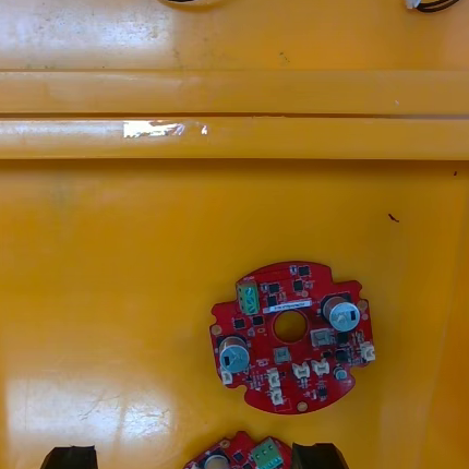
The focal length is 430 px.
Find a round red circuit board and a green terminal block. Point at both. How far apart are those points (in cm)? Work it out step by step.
Round red circuit board: at (245, 340), depth ≈ 24.6 cm
Green terminal block: at (248, 295), depth ≈ 23.8 cm
Difference across the image ≈ 2.7 cm
Depth difference = 24.6 - 23.8 = 0.8 cm
Total distance = √(difference across the image² + depth difference²) = √(2.7² + 0.8²) = 2.8 cm
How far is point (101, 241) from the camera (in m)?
0.238
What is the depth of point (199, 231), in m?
0.236
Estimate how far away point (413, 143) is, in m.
0.160
